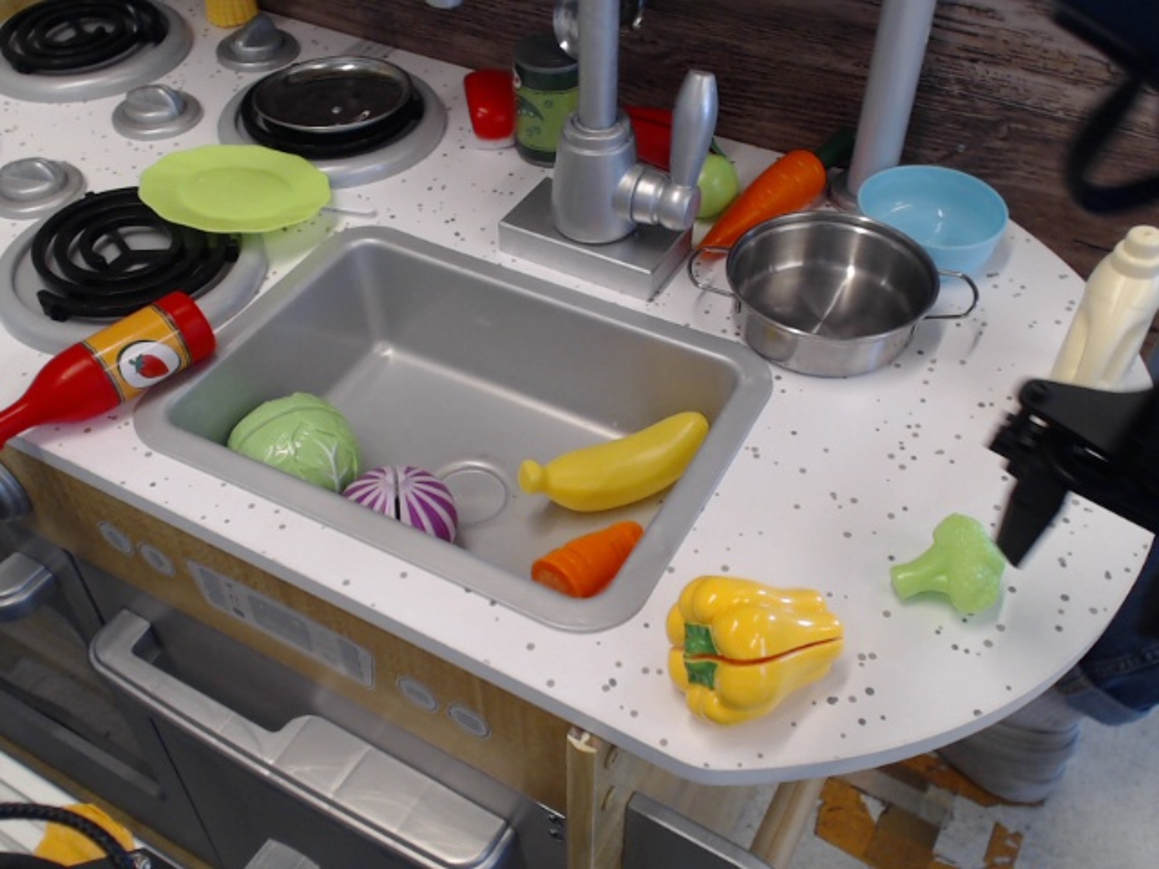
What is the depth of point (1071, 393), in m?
0.341
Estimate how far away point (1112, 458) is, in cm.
32.9
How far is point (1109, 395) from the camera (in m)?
0.342
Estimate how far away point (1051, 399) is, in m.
0.339
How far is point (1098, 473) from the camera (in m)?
0.347
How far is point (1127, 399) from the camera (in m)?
0.342
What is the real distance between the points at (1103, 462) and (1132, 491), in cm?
1.2
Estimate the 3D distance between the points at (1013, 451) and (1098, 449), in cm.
3.0
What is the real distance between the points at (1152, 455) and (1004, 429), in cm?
4.6
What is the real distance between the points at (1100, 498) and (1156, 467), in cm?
3.1
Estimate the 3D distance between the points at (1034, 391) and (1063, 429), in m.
0.015
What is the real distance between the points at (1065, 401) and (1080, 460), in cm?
2.3
